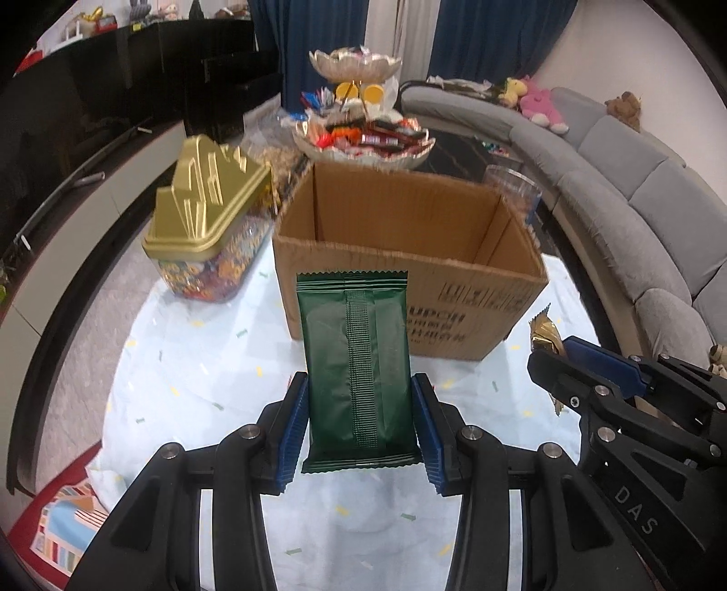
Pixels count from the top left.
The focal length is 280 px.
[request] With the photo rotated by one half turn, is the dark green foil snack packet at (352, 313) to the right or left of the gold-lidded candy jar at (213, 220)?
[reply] Left.
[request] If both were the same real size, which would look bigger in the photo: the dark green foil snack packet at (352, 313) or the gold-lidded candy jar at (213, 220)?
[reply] The dark green foil snack packet.
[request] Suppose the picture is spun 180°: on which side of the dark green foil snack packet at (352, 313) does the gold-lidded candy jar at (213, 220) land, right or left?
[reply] Right.
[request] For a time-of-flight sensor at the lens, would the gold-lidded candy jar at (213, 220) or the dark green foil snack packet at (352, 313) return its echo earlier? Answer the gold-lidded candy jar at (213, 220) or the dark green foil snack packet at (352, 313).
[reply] The dark green foil snack packet.
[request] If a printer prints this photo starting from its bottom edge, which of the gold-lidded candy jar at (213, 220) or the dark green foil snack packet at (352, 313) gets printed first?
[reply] The dark green foil snack packet.
